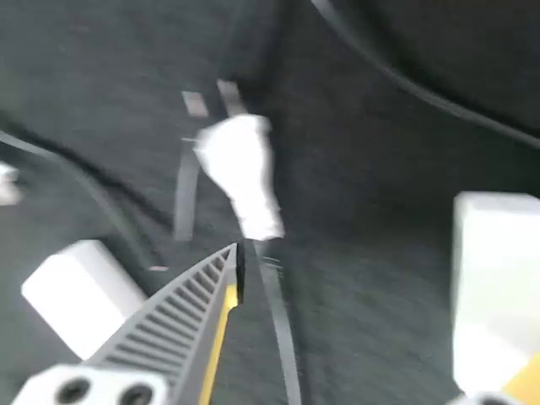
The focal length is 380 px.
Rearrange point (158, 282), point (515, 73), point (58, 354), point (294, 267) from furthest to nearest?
point (58, 354) > point (158, 282) > point (294, 267) > point (515, 73)

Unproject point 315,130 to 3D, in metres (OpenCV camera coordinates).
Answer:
(0.019, -0.023, 0.132)

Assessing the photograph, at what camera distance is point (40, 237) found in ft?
0.61

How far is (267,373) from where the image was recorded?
0.521ft

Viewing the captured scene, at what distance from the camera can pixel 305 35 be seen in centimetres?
12.7

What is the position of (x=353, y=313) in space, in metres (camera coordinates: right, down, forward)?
(0.034, 0.042, 0.141)

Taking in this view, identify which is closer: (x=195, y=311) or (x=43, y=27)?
(x=195, y=311)

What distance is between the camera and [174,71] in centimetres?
14.5

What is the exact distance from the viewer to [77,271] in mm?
156

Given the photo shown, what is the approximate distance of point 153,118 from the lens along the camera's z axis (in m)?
0.15

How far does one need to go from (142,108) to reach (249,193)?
5.7cm

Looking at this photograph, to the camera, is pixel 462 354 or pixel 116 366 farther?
pixel 462 354

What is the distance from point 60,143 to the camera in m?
0.17

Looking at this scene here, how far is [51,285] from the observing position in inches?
6.36

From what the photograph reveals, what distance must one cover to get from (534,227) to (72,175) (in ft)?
0.58

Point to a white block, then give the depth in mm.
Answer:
(80, 295), 158 mm

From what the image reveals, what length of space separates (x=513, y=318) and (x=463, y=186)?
43 mm

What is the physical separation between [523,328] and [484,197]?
0.138 feet
